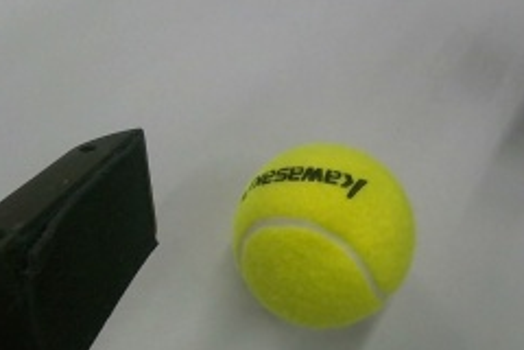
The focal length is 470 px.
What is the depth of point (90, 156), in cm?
8.0
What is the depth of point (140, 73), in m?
0.223
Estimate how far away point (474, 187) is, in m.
0.251
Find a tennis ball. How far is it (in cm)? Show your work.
Location: (324, 235)
Edge pixels: (324, 145), (324, 327)
Apparent size = 327 - 145 = 182 px
Real size ≈ 6.0 cm
Depth = focal length × real size / apparent size = 470 × 6.0 / 182 = 15.5 cm
